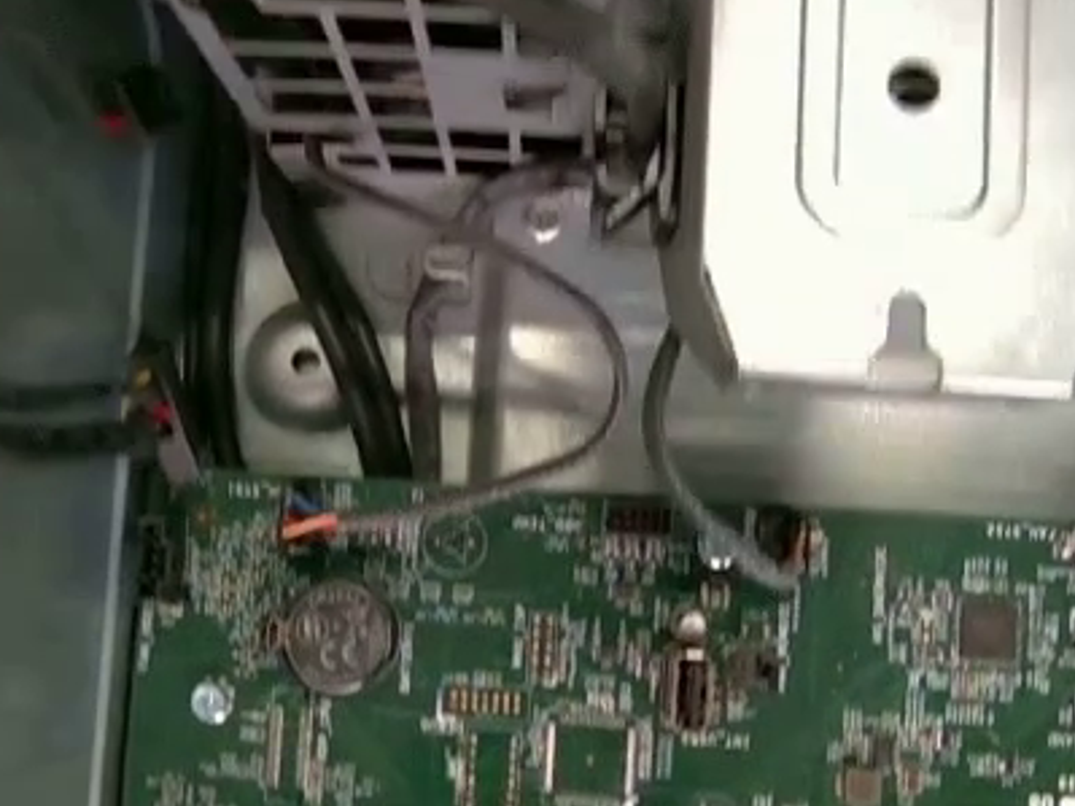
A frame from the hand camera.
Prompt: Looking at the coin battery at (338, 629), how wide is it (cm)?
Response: 2.1 cm

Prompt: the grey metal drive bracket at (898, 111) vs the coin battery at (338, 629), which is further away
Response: the coin battery

